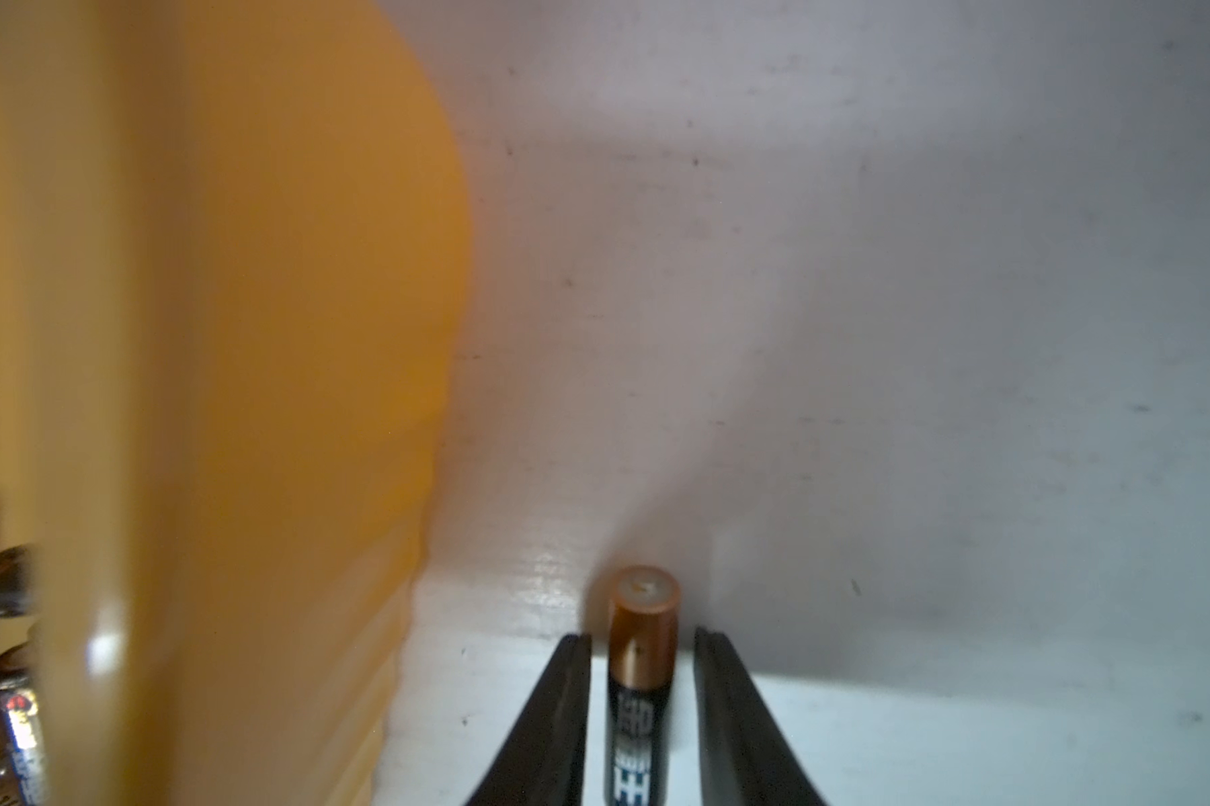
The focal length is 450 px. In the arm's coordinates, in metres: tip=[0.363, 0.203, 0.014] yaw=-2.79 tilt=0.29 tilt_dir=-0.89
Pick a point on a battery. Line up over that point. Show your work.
Battery: at (640, 670)
Spot straight below the gripper: (637, 658)
Error right in the picture: about 0.002 m
Error up in the picture: about 0.006 m, after correcting for the viewing angle (in raw pixels, the point is below the landing spot)
Picture right, in the arm's axes = (cos(yaw), sin(yaw)) = (cos(-2.79), sin(-2.79)) = (-0.939, -0.344)
Picture up, in the arm's axes = (-sin(yaw), cos(yaw)) = (0.344, -0.939)
Move = error right * picture right + error up * picture up = 0.002 * (-0.939, -0.344) + 0.006 * (0.344, -0.939) = (0.000, -0.006) m
Target = tip + move = (0.363, 0.203) + (0.000, -0.006) = (0.363, 0.197) m
Length of the move = sqrt(0.000^2 + (-0.006)^2) = 0.006 m
Lined up before the move (within 0.02 m)? 0.006 < 0.02, so yes
